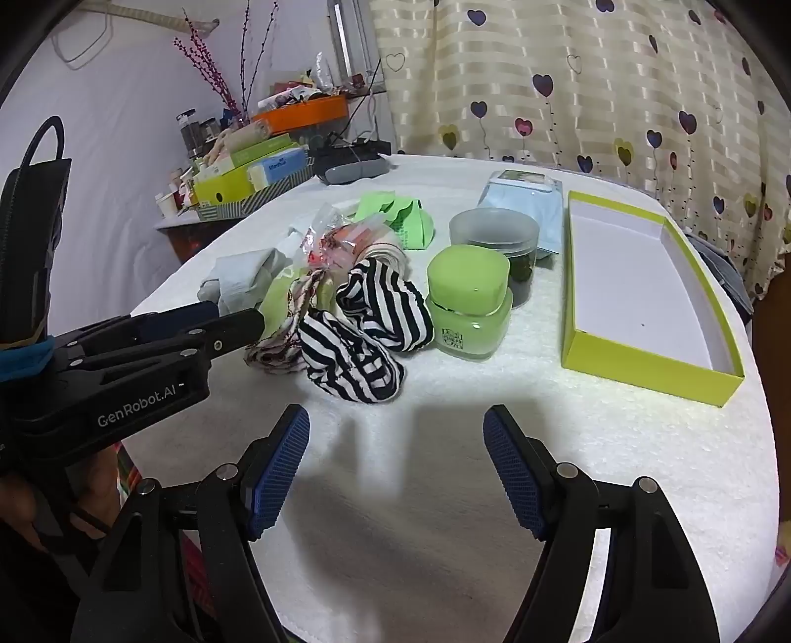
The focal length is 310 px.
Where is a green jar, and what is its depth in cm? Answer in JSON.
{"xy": [470, 298], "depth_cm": 16.3}
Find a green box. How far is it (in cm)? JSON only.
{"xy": [652, 313], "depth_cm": 19.3}
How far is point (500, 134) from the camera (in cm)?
61.8
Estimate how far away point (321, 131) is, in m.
0.767
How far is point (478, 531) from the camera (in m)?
0.119
